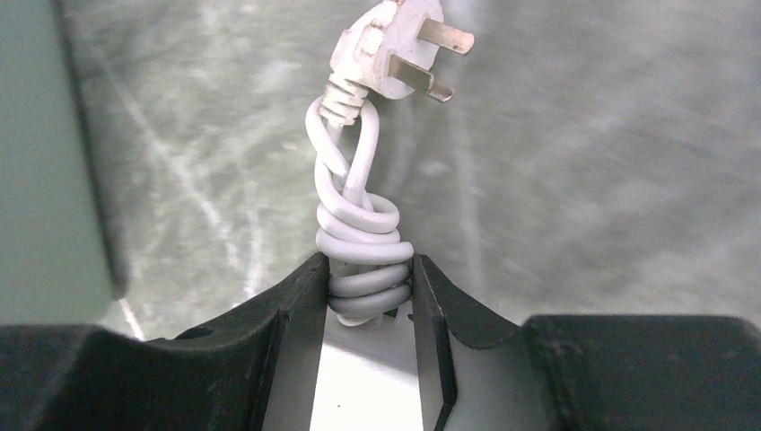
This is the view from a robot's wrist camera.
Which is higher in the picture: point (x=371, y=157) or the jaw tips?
Point (x=371, y=157)
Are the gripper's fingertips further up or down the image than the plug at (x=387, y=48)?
Down
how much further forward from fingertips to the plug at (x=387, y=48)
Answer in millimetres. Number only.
30
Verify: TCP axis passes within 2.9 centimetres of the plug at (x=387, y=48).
No
